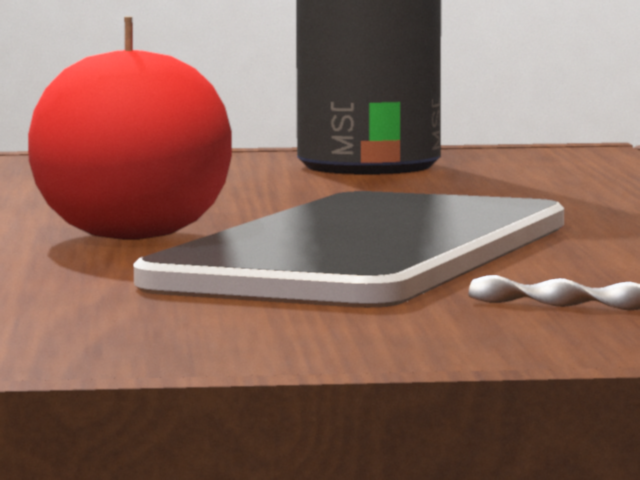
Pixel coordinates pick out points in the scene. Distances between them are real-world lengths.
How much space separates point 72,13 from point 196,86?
11.359 ft

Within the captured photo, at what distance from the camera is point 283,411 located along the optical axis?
0.525 metres

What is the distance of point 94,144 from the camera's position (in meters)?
0.705

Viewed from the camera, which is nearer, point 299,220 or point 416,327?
point 416,327

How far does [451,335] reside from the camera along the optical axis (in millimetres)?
582

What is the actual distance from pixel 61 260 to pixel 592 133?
310.1cm

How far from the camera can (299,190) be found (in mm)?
846

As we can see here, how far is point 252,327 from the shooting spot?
1.947ft

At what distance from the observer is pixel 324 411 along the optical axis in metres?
0.526

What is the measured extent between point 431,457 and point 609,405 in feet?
0.131

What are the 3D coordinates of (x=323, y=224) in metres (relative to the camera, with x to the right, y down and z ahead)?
(0.001, -0.004, 0.707)

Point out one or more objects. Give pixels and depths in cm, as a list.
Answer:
- phone (351, 249): 66.0 cm

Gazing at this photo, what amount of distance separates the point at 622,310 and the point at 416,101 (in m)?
0.284

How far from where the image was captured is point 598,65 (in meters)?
3.735

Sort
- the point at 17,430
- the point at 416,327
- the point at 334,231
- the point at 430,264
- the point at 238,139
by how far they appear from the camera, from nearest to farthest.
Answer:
the point at 17,430 < the point at 416,327 < the point at 430,264 < the point at 334,231 < the point at 238,139

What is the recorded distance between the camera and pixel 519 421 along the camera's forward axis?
1.738ft

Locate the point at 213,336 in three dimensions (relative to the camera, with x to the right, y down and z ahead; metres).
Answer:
(-0.025, 0.023, 0.582)

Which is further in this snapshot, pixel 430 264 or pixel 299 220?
pixel 299 220
